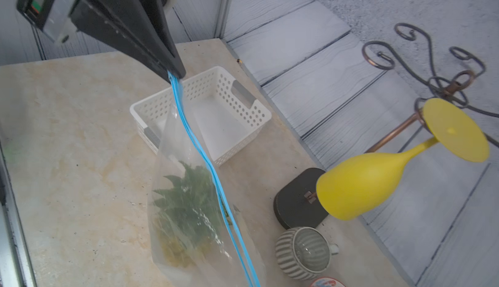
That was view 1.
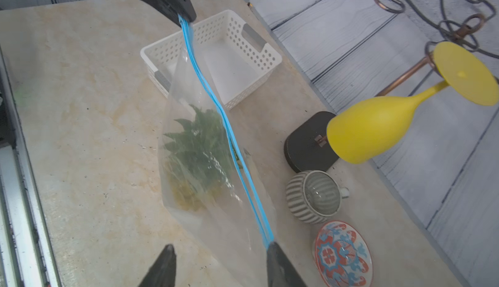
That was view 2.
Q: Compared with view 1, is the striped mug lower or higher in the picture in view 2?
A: higher
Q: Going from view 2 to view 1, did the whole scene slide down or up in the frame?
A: down
